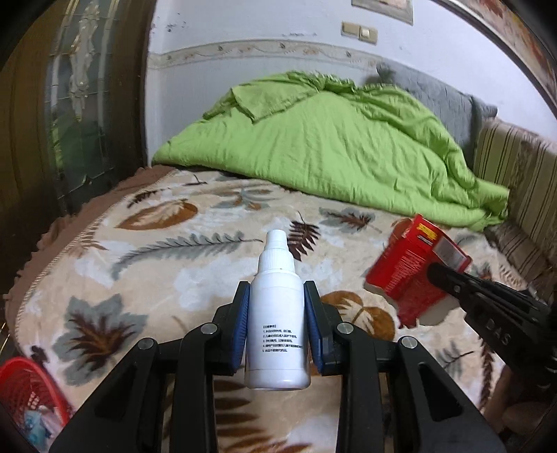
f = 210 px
Operator: Who's closer to the camera, point 426,336 or the rumpled green quilt at pixel 331,153? Reply in plain English.
Robot: Point 426,336 is in front.
Operator: what depth is the white plastic bottle at pixel 277,314 at
Reply in plain English.
Robot: That's 9.8 centimeters.
Operator: Quick sanity check: point 415,161 more than 100 centimeters out from the camera? Yes or no?
Robot: no
Operator: So how far is the white plastic bottle at pixel 277,314 from point 394,75? Reply in plain English.
Robot: roughly 98.9 centimeters
Operator: does point 420,168 exceed 30 centimeters in distance from the camera
Yes or no?
Robot: yes
